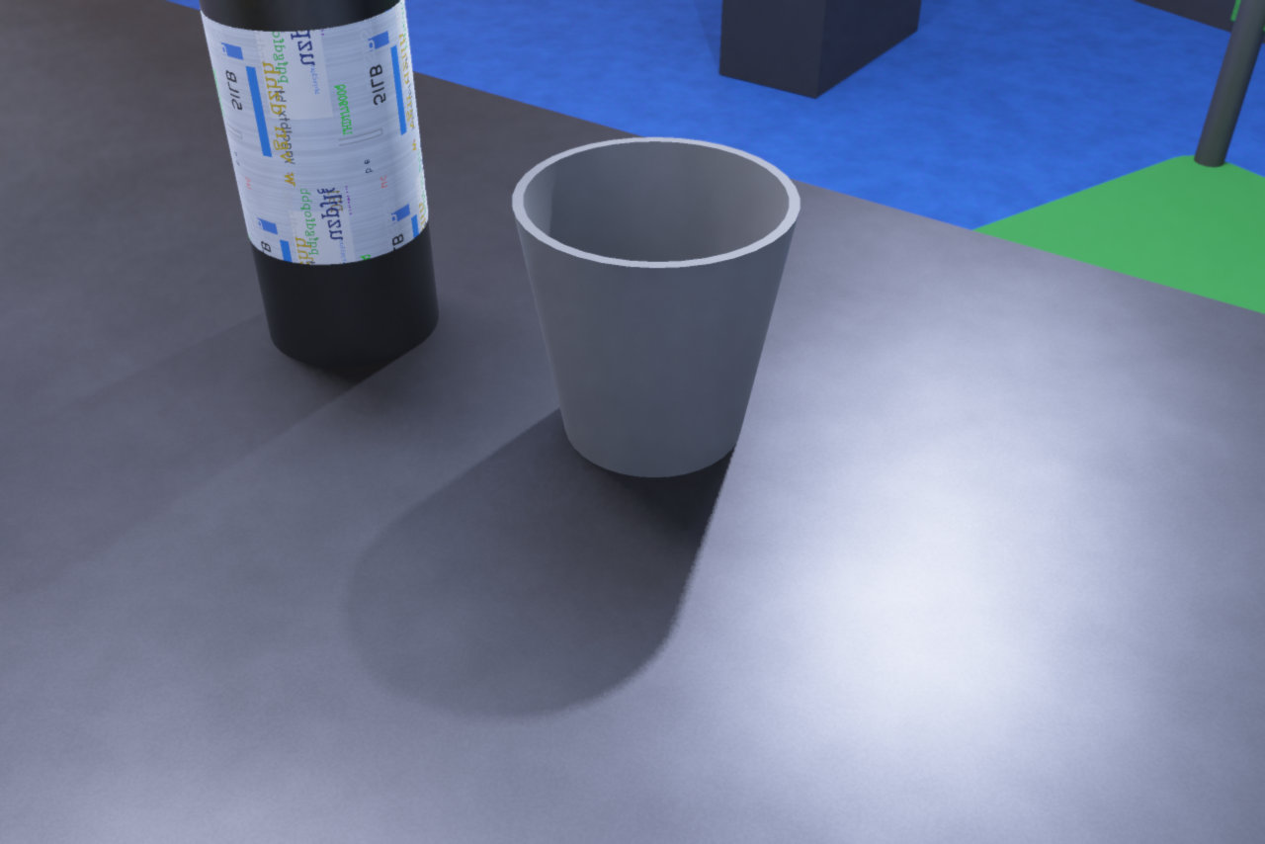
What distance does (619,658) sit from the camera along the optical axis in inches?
12.08

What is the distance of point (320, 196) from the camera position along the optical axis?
0.374 metres

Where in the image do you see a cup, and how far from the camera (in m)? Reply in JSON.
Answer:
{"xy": [654, 324], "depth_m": 0.321}

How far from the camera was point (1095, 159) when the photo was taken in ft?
7.450

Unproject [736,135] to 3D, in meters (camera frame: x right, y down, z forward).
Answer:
(0.203, -0.558, 2.357)

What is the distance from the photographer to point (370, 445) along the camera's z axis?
37.7 cm

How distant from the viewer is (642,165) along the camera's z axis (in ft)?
1.224

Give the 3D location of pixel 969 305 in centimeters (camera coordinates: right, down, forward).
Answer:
(12.4, -4.3, 44.4)

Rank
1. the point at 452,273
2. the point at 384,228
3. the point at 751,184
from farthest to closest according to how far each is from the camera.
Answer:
the point at 452,273
the point at 384,228
the point at 751,184

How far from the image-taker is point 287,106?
0.356 meters

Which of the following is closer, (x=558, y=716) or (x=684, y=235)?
(x=558, y=716)

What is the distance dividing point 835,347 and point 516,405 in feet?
0.374

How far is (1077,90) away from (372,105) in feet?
8.131

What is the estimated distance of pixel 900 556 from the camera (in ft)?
1.105

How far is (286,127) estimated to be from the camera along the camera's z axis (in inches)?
14.18

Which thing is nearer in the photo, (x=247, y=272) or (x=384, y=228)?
(x=384, y=228)

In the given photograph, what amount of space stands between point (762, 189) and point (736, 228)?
0.017 m

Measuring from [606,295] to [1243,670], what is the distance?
0.187 metres
